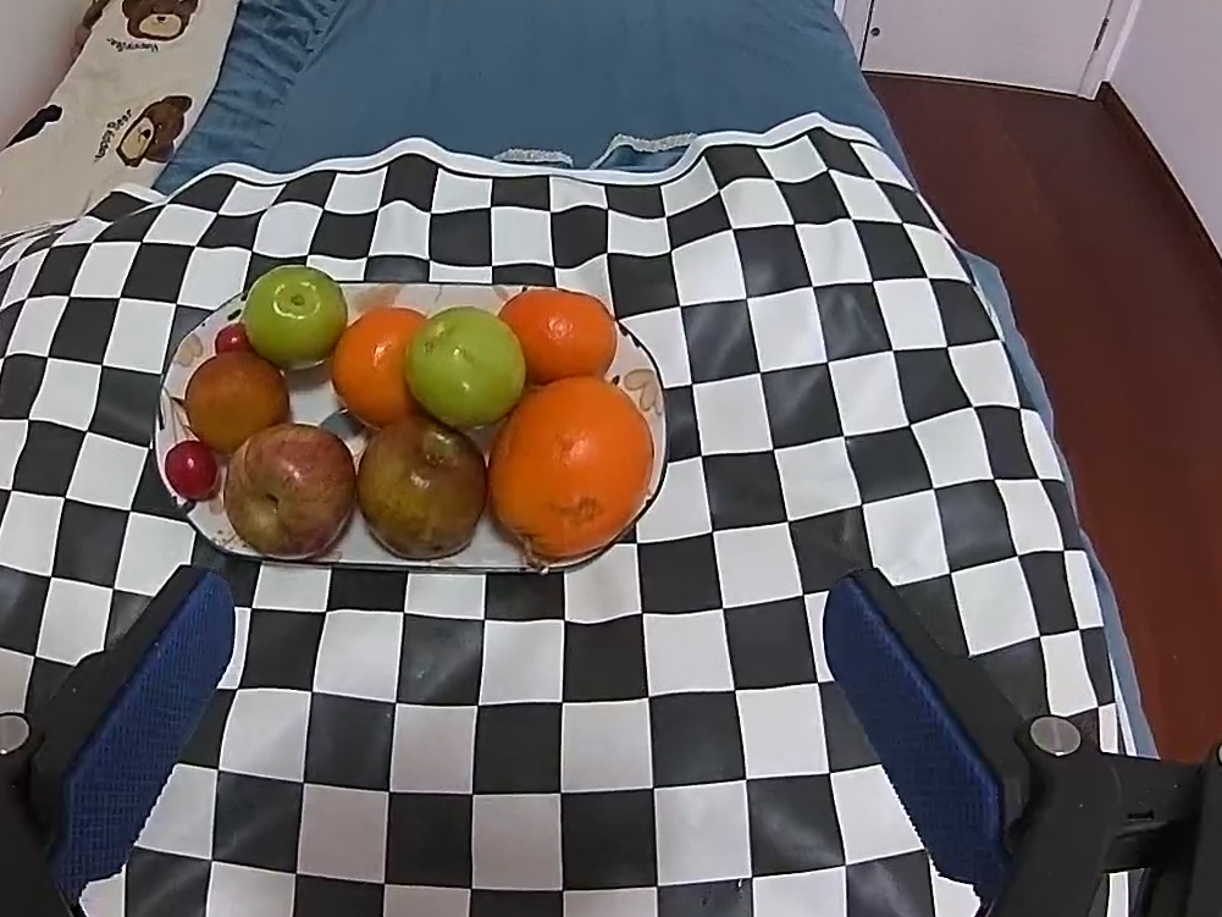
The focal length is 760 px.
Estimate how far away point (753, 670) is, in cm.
30.1
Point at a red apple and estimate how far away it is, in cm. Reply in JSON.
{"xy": [289, 490], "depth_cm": 31.8}
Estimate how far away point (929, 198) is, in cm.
146.3
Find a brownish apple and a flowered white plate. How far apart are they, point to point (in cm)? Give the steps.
Brownish apple: pixel (420, 490), depth ~ 32.7 cm
Flowered white plate: pixel (188, 355), depth ~ 38.4 cm
Gap across the image ~ 14.9 cm
Depth gap = 38.4 - 32.7 = 5.7 cm
Total distance = sqrt(gap across the image**2 + depth gap**2) = sqrt(14.9**2 + 5.7**2) = 16.0 cm
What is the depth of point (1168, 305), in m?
1.236
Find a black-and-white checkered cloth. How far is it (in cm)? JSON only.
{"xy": [531, 755], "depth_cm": 29.2}
